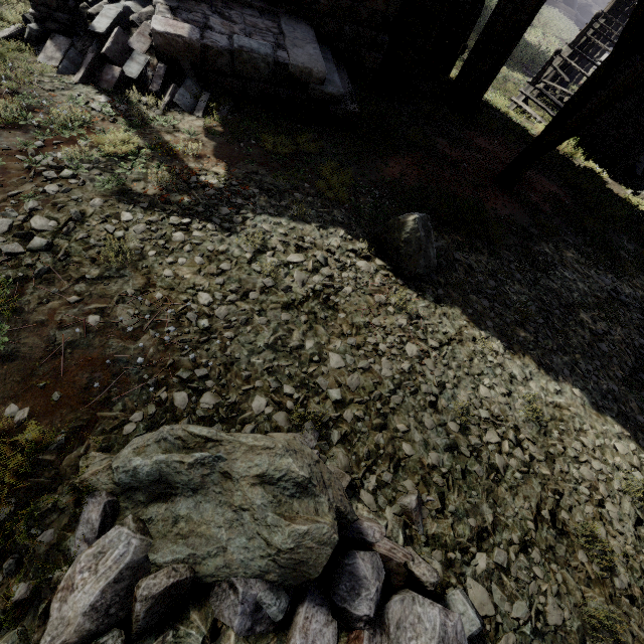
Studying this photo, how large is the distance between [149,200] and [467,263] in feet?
18.6

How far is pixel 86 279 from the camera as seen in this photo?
150 inches

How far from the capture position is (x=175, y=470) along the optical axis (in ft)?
7.99

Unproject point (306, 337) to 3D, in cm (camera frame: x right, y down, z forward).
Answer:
(-20, 20, 421)

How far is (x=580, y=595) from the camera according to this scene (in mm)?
3469

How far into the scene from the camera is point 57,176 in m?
4.59

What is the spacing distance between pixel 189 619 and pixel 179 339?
8.06 feet

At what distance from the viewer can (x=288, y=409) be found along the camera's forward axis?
3.60 meters

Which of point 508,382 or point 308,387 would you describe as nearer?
point 308,387

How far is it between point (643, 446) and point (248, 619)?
6297 mm

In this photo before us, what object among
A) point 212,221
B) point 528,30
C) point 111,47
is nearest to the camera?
point 212,221

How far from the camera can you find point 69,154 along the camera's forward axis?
16.1 feet

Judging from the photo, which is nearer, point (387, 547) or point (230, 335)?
point (387, 547)

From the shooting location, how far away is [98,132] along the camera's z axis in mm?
5281

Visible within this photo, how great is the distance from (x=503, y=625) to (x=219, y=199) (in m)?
6.33

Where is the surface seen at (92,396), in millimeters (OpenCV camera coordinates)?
(-2217, 723, 3105)

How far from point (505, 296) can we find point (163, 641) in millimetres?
6614

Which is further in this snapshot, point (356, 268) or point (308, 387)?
point (356, 268)

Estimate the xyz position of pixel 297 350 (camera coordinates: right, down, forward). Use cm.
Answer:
(-31, 36, 406)

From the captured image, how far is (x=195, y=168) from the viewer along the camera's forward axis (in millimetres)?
5484

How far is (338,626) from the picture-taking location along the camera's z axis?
7.77 ft

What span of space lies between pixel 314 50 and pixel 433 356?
7407 millimetres

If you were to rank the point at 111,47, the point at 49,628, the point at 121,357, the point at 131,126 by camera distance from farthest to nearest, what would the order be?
1. the point at 111,47
2. the point at 131,126
3. the point at 121,357
4. the point at 49,628
